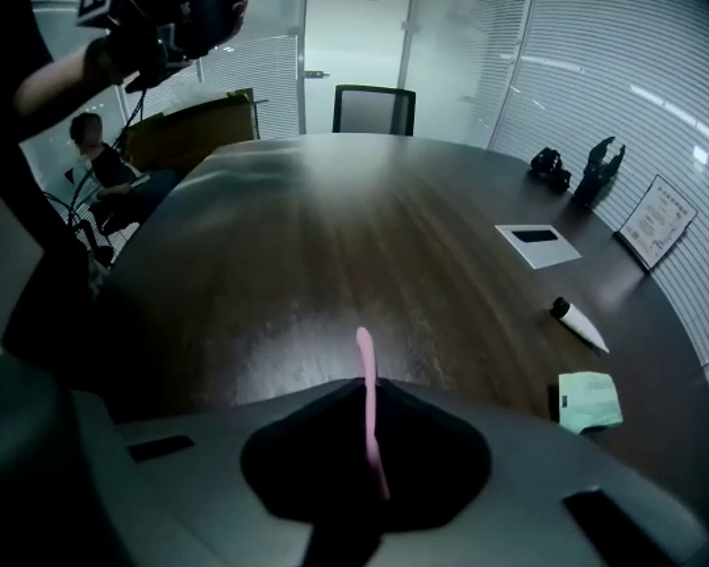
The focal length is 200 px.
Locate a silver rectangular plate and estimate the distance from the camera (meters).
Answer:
(538,242), 0.216 meters

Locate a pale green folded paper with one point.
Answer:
(588, 403)

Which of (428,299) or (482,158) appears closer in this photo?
(428,299)

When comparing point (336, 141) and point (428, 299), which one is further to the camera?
point (336, 141)

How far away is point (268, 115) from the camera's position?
4.745 ft

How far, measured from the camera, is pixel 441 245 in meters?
0.194

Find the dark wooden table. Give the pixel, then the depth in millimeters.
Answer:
(341,242), 190 millimeters

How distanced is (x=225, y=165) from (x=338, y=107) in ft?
3.027

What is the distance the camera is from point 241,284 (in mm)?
154

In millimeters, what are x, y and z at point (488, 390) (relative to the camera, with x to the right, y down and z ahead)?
(87, 71, 105)

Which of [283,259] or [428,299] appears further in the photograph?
[283,259]

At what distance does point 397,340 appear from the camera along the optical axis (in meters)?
0.129

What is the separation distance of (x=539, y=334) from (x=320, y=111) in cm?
226.3

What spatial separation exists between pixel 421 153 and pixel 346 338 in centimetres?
49.3

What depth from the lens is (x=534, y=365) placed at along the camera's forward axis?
113 millimetres

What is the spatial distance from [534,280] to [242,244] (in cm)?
31.1

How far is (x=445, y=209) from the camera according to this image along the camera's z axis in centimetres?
24.3

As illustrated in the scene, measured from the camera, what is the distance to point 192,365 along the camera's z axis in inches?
4.34

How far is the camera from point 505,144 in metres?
0.690

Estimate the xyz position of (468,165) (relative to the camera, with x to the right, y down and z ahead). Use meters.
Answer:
(0.283, -0.298, 0.406)
